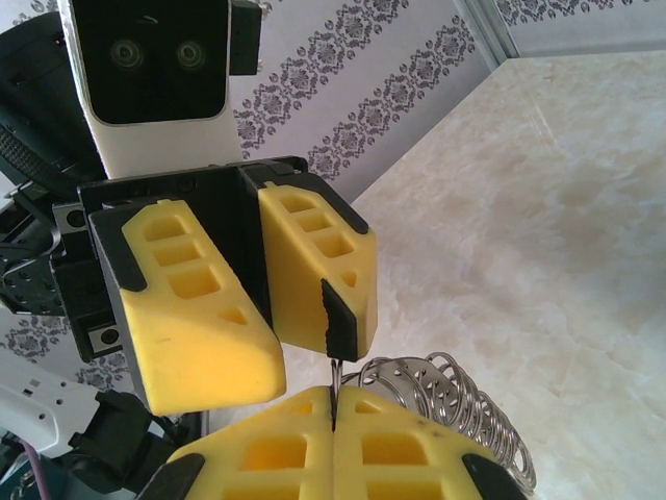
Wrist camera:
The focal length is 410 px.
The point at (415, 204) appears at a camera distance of 0.57 metres.
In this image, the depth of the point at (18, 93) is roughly 0.17 metres.
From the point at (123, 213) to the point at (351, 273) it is 0.07 metres.
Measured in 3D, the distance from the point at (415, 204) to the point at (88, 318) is 0.48 metres.
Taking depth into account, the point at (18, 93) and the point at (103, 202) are 0.09 metres apart.
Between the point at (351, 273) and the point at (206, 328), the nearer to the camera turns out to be the point at (206, 328).
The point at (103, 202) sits 0.13 metres from the camera.
